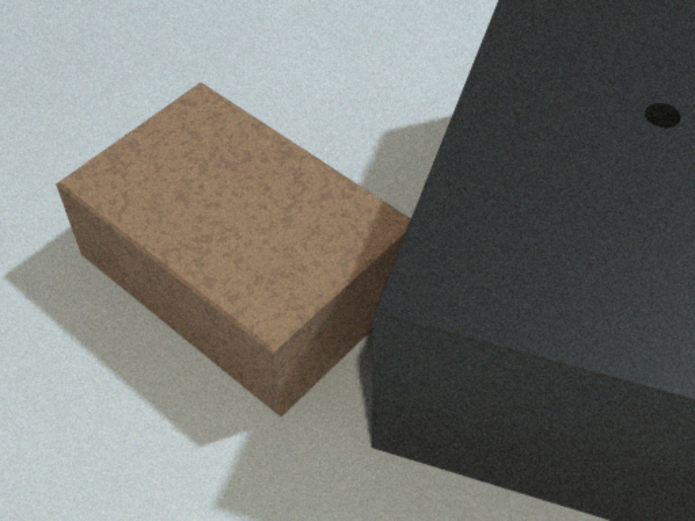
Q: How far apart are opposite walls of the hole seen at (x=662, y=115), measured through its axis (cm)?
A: about 0.8cm
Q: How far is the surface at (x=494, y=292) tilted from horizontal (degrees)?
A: about 0 degrees
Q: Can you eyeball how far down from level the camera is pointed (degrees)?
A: about 52 degrees
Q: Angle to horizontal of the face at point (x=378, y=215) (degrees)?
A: about 0 degrees
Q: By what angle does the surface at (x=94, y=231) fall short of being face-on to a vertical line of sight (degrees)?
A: about 90 degrees
